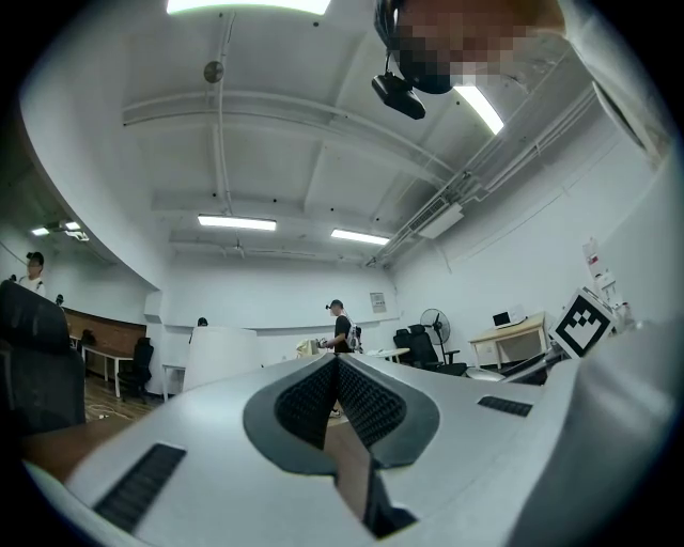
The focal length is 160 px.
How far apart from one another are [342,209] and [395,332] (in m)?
3.611

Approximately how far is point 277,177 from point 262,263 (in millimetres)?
2017

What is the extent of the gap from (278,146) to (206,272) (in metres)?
2.955

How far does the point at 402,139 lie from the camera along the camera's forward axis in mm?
1818

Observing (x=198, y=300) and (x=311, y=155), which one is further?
(x=198, y=300)

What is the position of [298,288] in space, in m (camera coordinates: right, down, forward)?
(-0.974, 0.374, 3.724)

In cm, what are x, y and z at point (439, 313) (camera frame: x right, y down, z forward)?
(209.9, 85.2, 302.9)

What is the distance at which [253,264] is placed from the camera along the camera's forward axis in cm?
348.7

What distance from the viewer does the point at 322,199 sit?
2835 millimetres

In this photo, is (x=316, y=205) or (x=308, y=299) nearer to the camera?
(x=316, y=205)

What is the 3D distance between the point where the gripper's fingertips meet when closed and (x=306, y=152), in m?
2.680

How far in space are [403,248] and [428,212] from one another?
1727 millimetres

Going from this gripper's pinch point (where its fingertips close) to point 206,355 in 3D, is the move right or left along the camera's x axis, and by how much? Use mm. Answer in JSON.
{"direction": "left", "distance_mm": 206}

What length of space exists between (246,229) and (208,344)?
3.503 meters

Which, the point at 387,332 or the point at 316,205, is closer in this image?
the point at 316,205

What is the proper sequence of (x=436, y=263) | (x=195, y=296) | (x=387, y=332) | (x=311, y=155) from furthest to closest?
(x=387, y=332), (x=436, y=263), (x=195, y=296), (x=311, y=155)

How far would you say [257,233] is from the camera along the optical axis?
10.449ft

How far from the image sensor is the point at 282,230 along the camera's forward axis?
3.216 meters

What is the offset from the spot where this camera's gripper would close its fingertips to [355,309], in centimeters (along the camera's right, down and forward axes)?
(39.1, 89.0, 401.6)

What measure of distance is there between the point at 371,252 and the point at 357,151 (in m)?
2.770

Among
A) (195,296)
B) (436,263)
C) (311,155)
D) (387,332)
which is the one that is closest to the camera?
(311,155)

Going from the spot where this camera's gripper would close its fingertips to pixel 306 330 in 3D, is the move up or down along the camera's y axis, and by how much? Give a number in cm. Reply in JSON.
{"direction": "down", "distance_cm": 125.8}

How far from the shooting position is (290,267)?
3.821 meters

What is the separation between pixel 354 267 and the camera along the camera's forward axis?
15.064 feet

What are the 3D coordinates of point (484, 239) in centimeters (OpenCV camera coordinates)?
(280.2, -64.8, 247.5)

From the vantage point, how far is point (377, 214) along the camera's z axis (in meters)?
3.319

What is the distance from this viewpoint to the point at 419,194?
9.770ft
